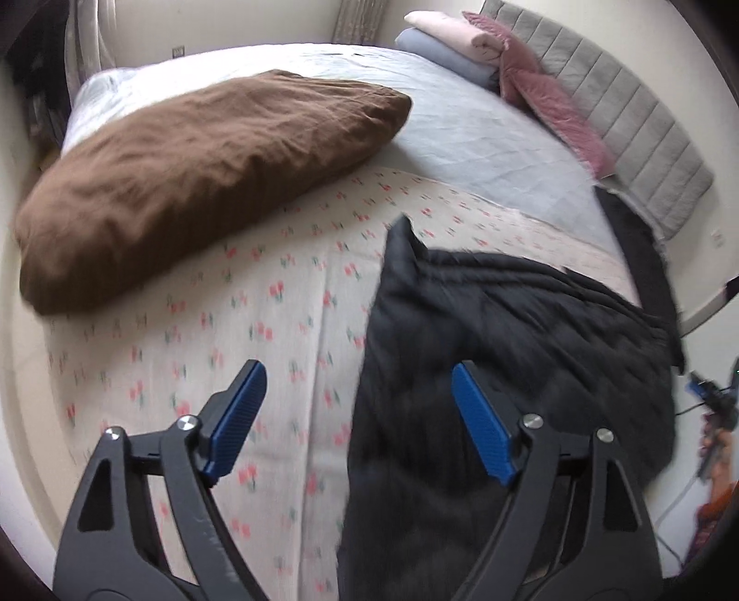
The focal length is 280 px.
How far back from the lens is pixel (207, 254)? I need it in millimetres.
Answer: 216 mm
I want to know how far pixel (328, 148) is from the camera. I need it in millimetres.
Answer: 264 mm
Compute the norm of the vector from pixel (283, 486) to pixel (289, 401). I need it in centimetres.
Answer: 5.9 cm
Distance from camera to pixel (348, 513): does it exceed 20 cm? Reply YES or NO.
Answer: NO
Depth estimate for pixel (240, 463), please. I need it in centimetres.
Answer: 14.3 cm
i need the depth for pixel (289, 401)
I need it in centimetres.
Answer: 17.6 cm
